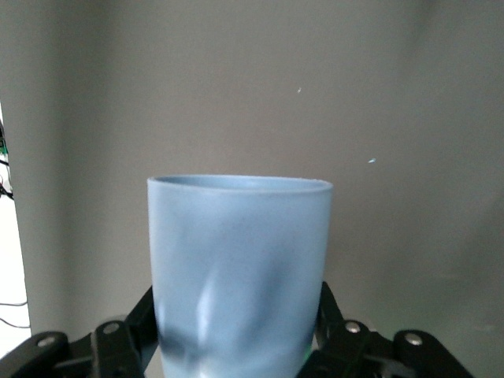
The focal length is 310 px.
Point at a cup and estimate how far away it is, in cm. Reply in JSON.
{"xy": [239, 242], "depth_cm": 9.5}
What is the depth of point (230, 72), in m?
0.459
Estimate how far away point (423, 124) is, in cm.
44.7
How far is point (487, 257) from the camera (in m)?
0.515
